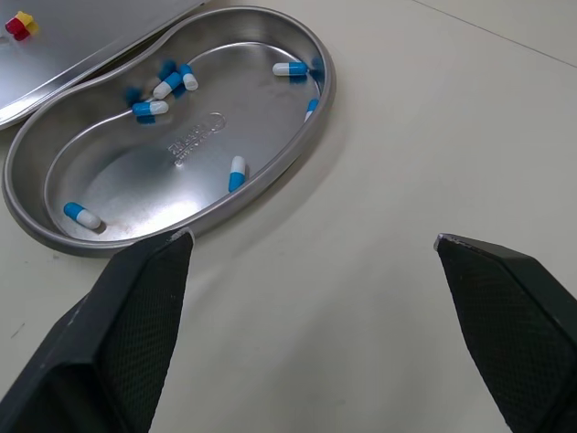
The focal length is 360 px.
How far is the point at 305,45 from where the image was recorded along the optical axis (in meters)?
0.217

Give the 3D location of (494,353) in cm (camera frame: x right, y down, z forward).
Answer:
(4.4, 2.9, 7.5)

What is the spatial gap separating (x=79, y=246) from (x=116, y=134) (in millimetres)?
86

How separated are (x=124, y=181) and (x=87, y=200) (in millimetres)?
21

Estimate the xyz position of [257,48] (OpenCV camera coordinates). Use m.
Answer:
(-0.021, -0.110, 0.233)

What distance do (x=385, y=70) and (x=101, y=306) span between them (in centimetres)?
22.1

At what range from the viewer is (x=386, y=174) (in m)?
0.190

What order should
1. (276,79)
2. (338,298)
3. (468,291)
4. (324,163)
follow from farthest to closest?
(276,79), (324,163), (338,298), (468,291)

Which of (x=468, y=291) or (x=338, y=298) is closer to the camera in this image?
(x=468, y=291)

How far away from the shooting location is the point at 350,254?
0.169 meters

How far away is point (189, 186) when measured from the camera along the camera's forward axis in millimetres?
189

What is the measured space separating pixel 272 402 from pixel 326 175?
0.364 ft

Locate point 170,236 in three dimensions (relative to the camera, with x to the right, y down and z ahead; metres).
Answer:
(-0.029, 0.005, 0.087)

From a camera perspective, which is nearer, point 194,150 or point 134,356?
point 134,356

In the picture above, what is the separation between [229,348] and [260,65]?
0.569ft

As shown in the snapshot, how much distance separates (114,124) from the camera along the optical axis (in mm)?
210

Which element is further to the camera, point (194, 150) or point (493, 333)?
point (194, 150)

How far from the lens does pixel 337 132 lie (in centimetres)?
20.2

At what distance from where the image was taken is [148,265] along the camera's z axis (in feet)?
0.232

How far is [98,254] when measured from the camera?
0.150m

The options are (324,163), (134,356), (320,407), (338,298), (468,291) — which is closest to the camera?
(134,356)

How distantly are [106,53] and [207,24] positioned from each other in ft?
0.204

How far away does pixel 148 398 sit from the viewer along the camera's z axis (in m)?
0.069
